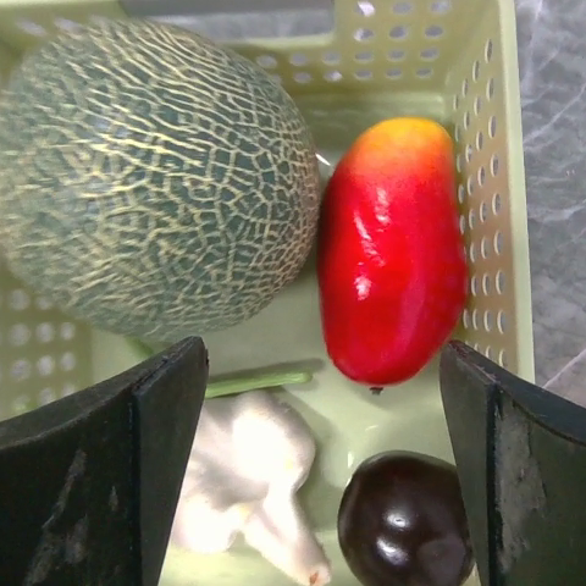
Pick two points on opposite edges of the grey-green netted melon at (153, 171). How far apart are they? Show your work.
Physical size ~ 10.4 cm
Edges: (114, 332), (188, 32)
Apparent size = sqrt((188 - 114)**2 + (332 - 32)**2) = 309 px
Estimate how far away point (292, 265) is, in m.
0.188
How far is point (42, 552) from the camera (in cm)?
6.9
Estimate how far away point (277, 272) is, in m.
0.181
